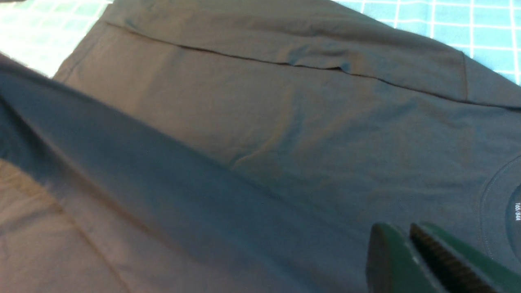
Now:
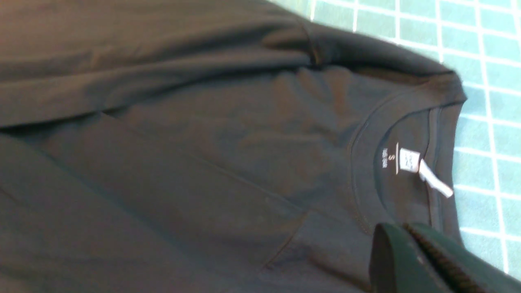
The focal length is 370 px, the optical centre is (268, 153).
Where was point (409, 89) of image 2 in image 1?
out of view
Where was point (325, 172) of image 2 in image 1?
[453, 223]
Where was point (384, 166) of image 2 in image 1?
[518, 219]
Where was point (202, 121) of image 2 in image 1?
[334, 173]
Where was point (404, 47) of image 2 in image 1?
out of view
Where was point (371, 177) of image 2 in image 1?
[503, 230]
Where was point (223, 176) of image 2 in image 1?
[353, 221]
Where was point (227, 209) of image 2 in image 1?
[358, 251]
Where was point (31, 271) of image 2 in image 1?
out of view
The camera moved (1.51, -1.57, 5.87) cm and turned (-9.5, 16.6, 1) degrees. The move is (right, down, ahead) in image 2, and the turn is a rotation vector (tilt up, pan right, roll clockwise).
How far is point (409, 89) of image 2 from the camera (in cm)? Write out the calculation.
Same point in image 1: out of view, so can't triangulate
Depth by eye ~ 38.7 cm
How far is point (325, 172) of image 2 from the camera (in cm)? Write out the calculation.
Same point in image 1: (453, 223)
Lens distortion: small
With the camera's turn undone = (453, 223) rotated by (9.5, -16.6, -1) degrees = (332, 155)
Shift in y = 155 - 172 = -17 px
Pixels from centre = 155 - 153 = 2 px
Depth = (focal length * move down - pixels from centre * move ahead) / shift = (370 * (-1.57) - 2 * 5.87) / (-17) = (-580.9 - 11.74) / (-17) = -592.64 / (-17) = 34.9 cm
